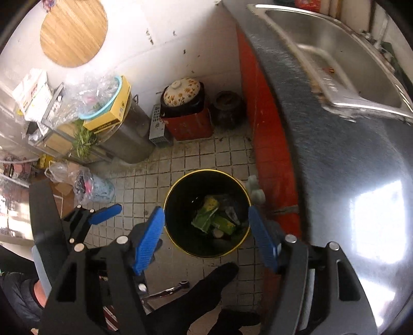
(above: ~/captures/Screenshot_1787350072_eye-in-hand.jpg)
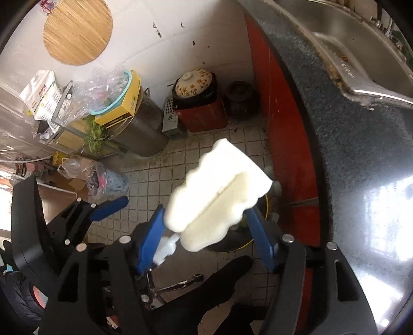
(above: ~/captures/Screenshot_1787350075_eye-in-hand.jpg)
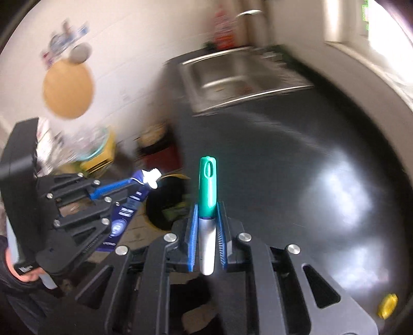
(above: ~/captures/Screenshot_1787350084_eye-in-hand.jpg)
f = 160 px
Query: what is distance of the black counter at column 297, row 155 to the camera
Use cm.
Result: about 28.7 cm
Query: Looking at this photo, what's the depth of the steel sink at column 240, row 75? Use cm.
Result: about 73.8 cm
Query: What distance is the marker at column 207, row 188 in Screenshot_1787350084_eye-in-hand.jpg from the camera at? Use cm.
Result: about 12.2 cm
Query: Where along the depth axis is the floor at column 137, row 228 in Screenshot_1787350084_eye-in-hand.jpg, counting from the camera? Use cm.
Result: about 111.3 cm
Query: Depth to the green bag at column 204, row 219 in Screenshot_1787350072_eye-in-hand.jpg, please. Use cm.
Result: about 57.9 cm
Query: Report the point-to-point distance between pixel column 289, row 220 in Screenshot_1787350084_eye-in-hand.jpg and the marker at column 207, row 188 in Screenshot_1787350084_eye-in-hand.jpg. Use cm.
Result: about 18.9 cm
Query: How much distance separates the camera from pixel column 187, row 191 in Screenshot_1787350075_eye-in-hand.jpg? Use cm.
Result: about 11.1 cm
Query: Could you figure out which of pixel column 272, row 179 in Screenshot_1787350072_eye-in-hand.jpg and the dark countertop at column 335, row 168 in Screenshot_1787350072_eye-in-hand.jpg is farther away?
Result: pixel column 272, row 179 in Screenshot_1787350072_eye-in-hand.jpg
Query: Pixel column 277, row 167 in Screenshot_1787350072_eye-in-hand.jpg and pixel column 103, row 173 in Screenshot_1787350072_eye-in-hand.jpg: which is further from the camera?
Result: pixel column 103, row 173 in Screenshot_1787350072_eye-in-hand.jpg
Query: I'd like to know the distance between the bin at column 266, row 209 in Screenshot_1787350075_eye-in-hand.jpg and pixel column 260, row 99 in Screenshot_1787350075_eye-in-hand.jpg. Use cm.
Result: about 72.6 cm
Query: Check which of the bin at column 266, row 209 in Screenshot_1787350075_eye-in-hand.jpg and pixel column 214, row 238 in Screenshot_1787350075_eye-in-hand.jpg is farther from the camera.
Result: the bin at column 266, row 209 in Screenshot_1787350075_eye-in-hand.jpg
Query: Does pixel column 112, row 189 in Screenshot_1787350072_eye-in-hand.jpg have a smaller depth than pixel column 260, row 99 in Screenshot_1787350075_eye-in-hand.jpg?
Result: no
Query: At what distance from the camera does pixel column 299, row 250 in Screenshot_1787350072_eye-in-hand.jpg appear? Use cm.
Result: about 6.4 cm
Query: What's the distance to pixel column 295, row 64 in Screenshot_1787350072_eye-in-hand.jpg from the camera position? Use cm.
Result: about 17.5 cm
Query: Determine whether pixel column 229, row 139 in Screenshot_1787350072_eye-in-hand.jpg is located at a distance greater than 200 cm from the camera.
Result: no
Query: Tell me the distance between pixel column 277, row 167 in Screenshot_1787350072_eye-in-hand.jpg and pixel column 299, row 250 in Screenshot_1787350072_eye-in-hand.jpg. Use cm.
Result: about 32.0 cm
